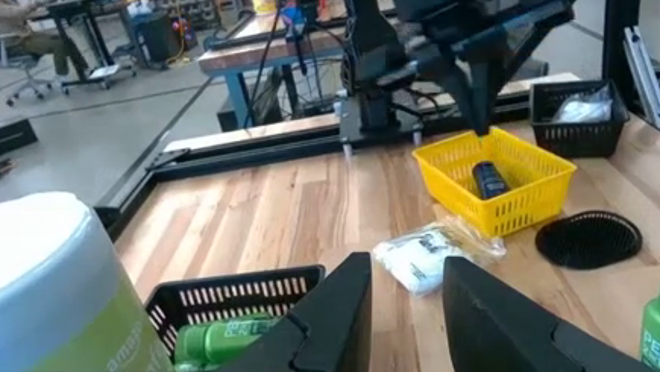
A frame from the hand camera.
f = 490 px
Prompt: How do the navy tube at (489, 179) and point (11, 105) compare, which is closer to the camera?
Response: navy tube at (489, 179)

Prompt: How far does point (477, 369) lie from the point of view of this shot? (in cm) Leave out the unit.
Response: 8.0

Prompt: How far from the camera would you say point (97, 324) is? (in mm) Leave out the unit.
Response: 208

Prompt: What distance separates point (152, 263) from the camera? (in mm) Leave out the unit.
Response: 589

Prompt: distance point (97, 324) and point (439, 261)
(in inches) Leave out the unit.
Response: 12.0

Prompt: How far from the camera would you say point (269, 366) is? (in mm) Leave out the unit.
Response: 61

